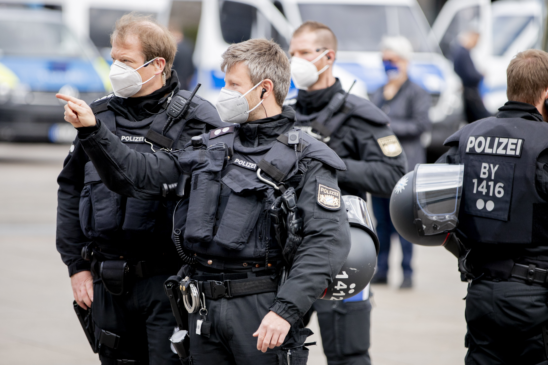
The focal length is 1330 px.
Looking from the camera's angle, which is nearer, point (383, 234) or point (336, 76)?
point (336, 76)

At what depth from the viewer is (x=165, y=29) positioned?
657cm

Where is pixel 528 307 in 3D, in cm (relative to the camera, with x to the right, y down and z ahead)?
(113, 55, 589)

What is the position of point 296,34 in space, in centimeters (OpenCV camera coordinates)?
(14, -95, 846)

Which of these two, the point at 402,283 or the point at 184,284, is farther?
the point at 402,283

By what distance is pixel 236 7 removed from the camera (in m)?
22.5

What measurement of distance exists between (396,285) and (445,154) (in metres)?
6.60

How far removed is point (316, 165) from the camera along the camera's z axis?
212 inches

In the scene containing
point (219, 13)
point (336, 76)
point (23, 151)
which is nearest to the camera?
point (336, 76)

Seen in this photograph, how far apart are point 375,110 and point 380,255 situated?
5.24 meters

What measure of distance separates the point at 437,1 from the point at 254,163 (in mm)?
39529

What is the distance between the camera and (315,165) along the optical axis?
17.7ft

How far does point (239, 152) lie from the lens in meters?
5.54

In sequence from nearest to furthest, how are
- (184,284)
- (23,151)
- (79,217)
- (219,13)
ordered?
1. (184,284)
2. (79,217)
3. (219,13)
4. (23,151)

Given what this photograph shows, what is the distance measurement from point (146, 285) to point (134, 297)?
0.08 metres

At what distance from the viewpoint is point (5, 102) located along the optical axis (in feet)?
80.3

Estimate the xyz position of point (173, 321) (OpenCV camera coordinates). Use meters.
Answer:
(-0.47, 0.65, 6.24)

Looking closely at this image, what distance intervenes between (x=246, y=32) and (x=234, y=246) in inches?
676

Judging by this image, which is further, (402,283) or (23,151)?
(23,151)

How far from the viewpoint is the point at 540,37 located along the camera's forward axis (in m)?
14.5

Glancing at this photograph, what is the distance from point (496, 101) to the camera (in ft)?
78.4

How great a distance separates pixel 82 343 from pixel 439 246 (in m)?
5.90

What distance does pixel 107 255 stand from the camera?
21.0 ft
